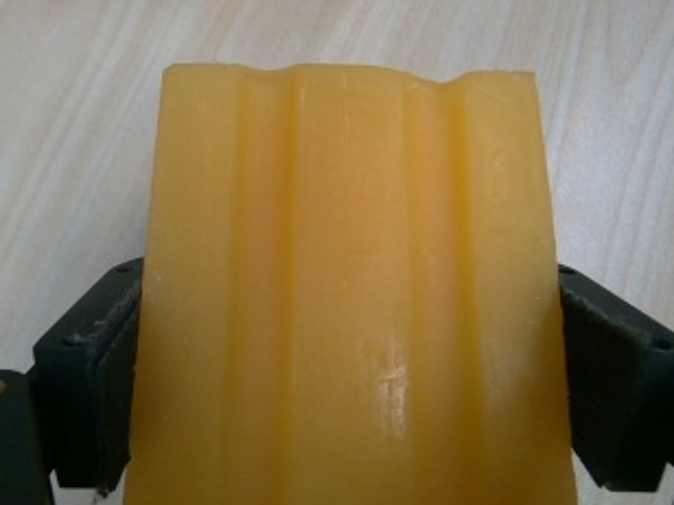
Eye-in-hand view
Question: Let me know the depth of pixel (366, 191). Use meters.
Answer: 0.079 meters.

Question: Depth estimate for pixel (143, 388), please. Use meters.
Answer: 0.071 meters.

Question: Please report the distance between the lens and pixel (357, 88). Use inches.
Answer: 3.3 inches.

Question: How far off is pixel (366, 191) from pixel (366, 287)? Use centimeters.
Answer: 1.6 centimeters.

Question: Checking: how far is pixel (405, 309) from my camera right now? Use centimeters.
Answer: 7.6 centimeters.

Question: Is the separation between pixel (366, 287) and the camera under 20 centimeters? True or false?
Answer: True.

